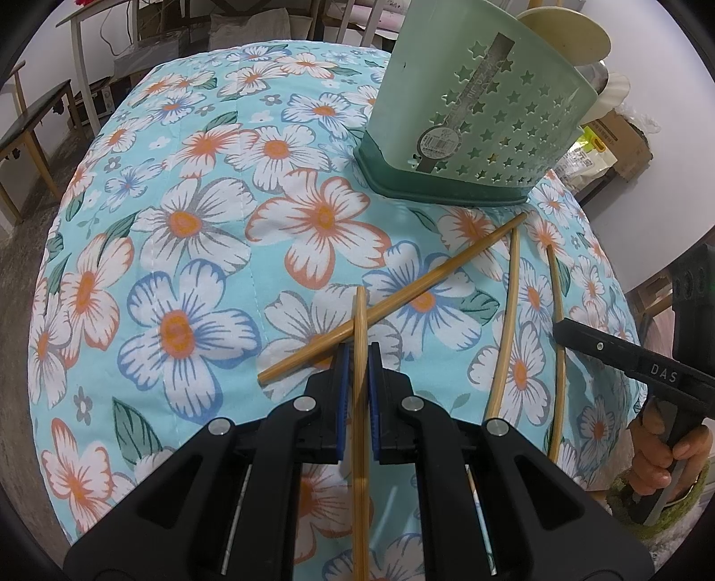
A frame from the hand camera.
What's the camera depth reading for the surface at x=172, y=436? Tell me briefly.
Relative to the camera, the surface at x=172, y=436 sits at a depth of 80mm.
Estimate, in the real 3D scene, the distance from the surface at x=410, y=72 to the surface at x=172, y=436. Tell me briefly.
A straight line from the surface at x=410, y=72 to the surface at x=172, y=436 would be 211mm long.
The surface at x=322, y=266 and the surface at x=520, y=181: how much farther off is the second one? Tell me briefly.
The range offset of the surface at x=520, y=181 beyond the surface at x=322, y=266 is 65mm.
